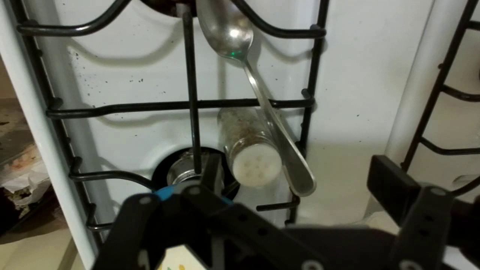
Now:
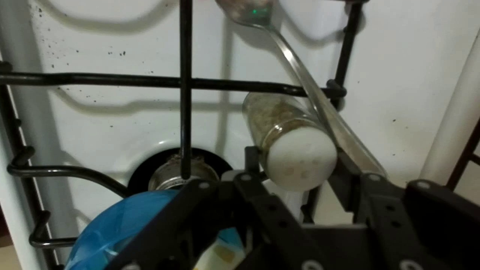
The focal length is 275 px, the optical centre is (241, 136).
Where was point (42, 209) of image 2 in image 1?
[90, 202]
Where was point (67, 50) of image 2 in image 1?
[99, 82]
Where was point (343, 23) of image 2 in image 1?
[311, 45]
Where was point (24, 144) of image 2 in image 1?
[74, 156]
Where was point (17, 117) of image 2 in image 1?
[67, 135]
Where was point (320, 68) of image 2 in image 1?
[296, 79]
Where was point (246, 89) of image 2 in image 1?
[238, 105]
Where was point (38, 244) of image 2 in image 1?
[91, 227]
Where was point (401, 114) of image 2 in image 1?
[364, 110]
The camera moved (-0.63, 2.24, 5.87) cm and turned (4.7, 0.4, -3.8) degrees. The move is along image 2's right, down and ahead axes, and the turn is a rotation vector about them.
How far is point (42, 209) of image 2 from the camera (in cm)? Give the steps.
In image 1: (90, 202)
Lens distortion: small
Corrected for the turn = (90, 202) rotated by (-4.7, -0.4, 3.8) degrees = (79, 216)
Parallax in x = 79 - 42 = 37 px
Pixels from centre = 79 - 241 = -162 px
Depth = (focal length * move right - pixels from centre * move ahead) / parallax = (275 * (-0.63) - (-162) * 5.87) / 37 = (-173.25 - (-950.94)) / 37 = 777.69 / 37 = 21.0 cm
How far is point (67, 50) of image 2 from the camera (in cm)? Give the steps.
In image 1: (99, 82)
Lens distortion: small
Corrected for the turn = (99, 82) rotated by (-4.7, -0.4, 3.8) degrees = (102, 96)
Parallax in y = 96 - 50 = 46 px
Pixels from centre = 96 - 136 = -40 px
Depth = (focal length * move down - pixels from centre * move ahead) / parallax = (275 * 2.24 - (-40) * 5.87) / 46 = (616 - (-234.8)) / 46 = 850.8 / 46 = 18.5 cm
